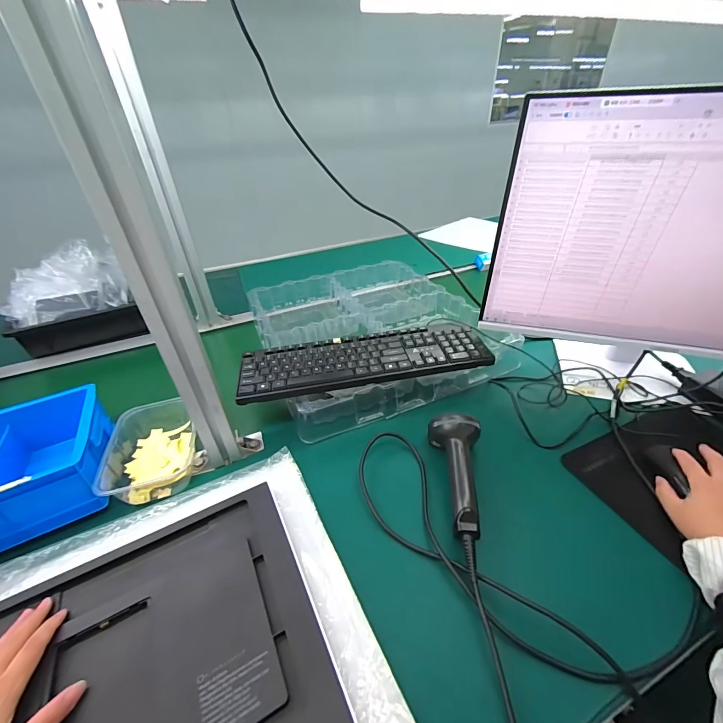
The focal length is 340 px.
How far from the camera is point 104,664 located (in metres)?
0.30

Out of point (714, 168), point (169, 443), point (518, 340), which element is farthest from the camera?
point (518, 340)

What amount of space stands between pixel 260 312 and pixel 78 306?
403 mm

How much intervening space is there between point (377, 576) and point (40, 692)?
0.29m

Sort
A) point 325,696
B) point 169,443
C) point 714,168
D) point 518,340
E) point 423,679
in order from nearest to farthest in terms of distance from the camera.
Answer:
point 325,696, point 423,679, point 714,168, point 169,443, point 518,340

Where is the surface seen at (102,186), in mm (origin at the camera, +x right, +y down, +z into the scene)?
(-216, -147, 286)

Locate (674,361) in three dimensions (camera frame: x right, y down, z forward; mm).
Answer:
(570, 0, 623)

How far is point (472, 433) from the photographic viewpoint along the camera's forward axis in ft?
1.48

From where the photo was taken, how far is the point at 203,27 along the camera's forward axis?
26.50 inches

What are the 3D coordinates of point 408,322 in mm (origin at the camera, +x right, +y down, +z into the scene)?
(109, -90, 793)

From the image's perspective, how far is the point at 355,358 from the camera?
549 mm

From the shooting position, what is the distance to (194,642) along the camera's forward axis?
0.999ft

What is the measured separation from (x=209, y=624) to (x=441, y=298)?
0.70 meters

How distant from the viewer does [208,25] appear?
2.226 feet

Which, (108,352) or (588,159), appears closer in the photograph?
(588,159)

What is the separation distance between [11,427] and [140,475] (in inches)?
8.47

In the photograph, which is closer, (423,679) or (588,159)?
(423,679)

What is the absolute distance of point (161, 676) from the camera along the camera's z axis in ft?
0.95

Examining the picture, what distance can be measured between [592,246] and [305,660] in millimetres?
564

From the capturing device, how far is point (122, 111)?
0.59 m

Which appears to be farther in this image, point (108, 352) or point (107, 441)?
point (108, 352)

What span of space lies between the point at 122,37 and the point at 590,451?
0.96m

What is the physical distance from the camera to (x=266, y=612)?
1.045 feet
